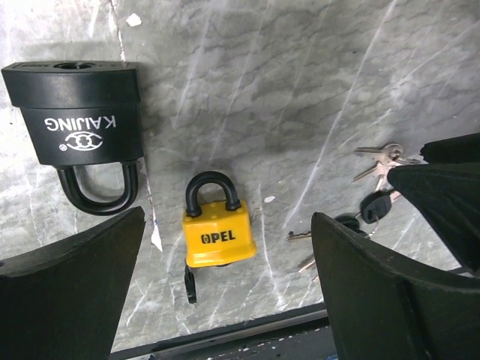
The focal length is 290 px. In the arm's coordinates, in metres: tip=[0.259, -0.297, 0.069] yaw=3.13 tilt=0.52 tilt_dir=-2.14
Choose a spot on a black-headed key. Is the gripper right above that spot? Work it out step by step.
Black-headed key: at (189, 283)
Going straight down, the gripper lands at: (209, 180)
Error right in the picture ~ -0.019 m
Error up in the picture ~ -0.079 m
Picture right, in the arm's axes = (cos(yaw), sin(yaw)) = (cos(3.13), sin(3.13)) = (-1.000, 0.012)
Picture up, in the arm's axes = (-sin(yaw), cos(yaw)) = (-0.012, -1.000)
Move = error right * picture right + error up * picture up = -0.019 * (-1.000, 0.012) + (-0.079) * (-0.012, -1.000) = (0.020, 0.079) m
Target = tip + move = (0.259, -0.297) + (0.020, 0.079) = (0.279, -0.218) m
Distance to move = sqrt(0.020**2 + 0.079**2) = 0.081 m
Lined up (within 0.02 m)? 0.081 >= 0.02, so no
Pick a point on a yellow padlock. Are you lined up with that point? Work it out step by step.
Yellow padlock: at (218, 229)
Going straight down, the gripper lands at: (209, 180)
Error right in the picture ~ 0.001 m
Error up in the picture ~ -0.029 m
Picture right, in the arm's axes = (cos(yaw), sin(yaw)) = (cos(3.13), sin(3.13)) = (-1.000, 0.012)
Picture up, in the arm's axes = (-sin(yaw), cos(yaw)) = (-0.012, -1.000)
Move = error right * picture right + error up * picture up = 0.001 * (-1.000, 0.012) + (-0.029) * (-0.012, -1.000) = (-0.001, 0.029) m
Target = tip + move = (0.259, -0.297) + (-0.001, 0.029) = (0.258, -0.268) m
Distance to move = sqrt((-0.001)**2 + 0.029**2) = 0.029 m
Lined up (within 0.02 m)? 0.029 >= 0.02, so no
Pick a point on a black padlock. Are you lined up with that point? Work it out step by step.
Black padlock: at (76, 112)
Going straight down, the gripper lands at: (209, 180)
Error right in the picture ~ -0.066 m
Error up in the picture ~ 0.050 m
Picture right, in the arm's axes = (cos(yaw), sin(yaw)) = (cos(3.13), sin(3.13)) = (-1.000, 0.012)
Picture up, in the arm's axes = (-sin(yaw), cos(yaw)) = (-0.012, -1.000)
Move = error right * picture right + error up * picture up = -0.066 * (-1.000, 0.012) + 0.050 * (-0.012, -1.000) = (0.065, -0.051) m
Target = tip + move = (0.259, -0.297) + (0.065, -0.051) = (0.324, -0.348) m
Distance to move = sqrt(0.065**2 + (-0.051)**2) = 0.083 m
Lined up (within 0.02 m)? 0.083 >= 0.02, so no
